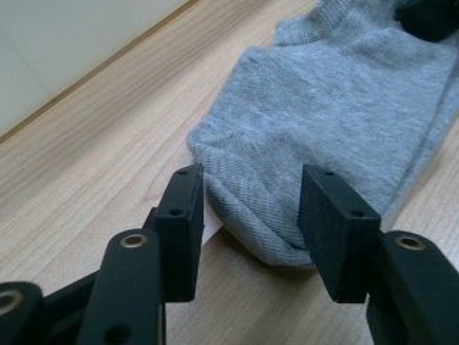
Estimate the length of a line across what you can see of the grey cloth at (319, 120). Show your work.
Actual size ≈ 8.5 cm
Endpoints: (237, 65), (412, 182)
Size in pixels = √((412 − 237)² + (182 − 65)²) = 211 px
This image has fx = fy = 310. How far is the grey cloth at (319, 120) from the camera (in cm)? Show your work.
Distance from the camera = focal length × actual size / size in pixels = 310 × 8.5 / 211 = 12.5 cm
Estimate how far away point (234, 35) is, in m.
0.178
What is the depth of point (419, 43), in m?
0.136
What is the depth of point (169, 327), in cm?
10.0
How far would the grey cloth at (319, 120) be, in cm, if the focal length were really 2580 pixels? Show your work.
Distance from the camera = focal length × actual size / size in pixels = 2580 × 8.5 / 211 = 103.9 cm
